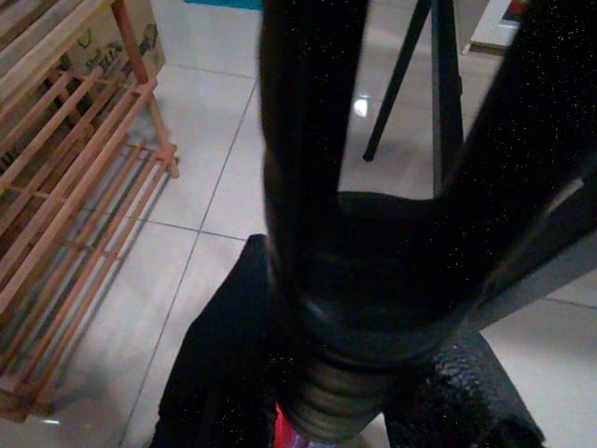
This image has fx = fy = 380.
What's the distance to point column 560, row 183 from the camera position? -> 5 centimetres.
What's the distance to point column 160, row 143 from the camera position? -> 79 centimetres.
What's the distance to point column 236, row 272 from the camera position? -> 7 centimetres.
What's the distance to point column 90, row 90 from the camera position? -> 72 centimetres.
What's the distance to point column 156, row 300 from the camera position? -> 74 centimetres.
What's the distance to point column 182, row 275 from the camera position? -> 77 centimetres.
